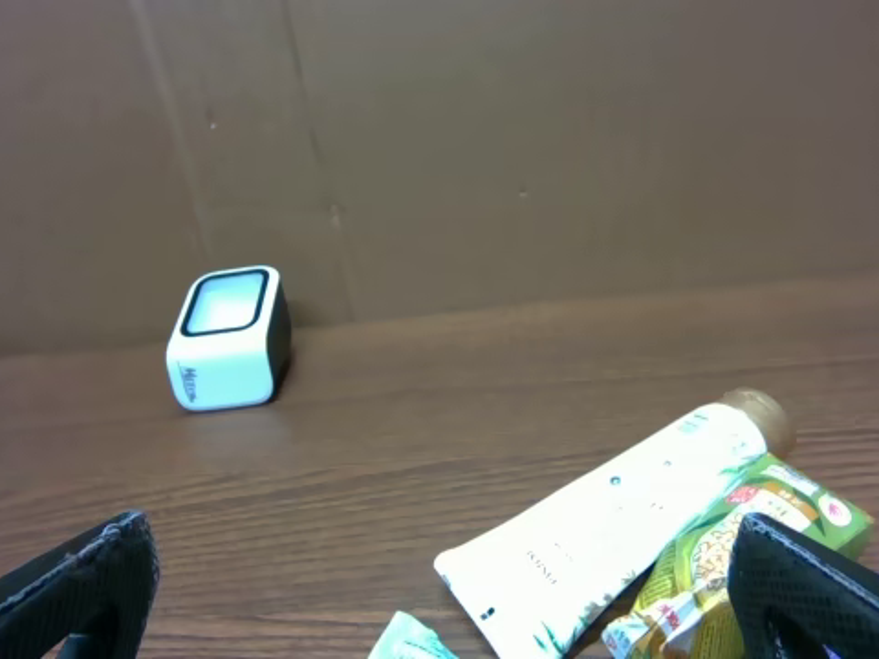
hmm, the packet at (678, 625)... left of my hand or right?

Right

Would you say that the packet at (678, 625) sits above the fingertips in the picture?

No

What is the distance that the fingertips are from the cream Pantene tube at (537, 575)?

21.5 centimeters

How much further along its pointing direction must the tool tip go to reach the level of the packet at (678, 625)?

8.8 centimeters

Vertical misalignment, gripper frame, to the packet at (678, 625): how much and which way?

Down by 12.8 centimeters

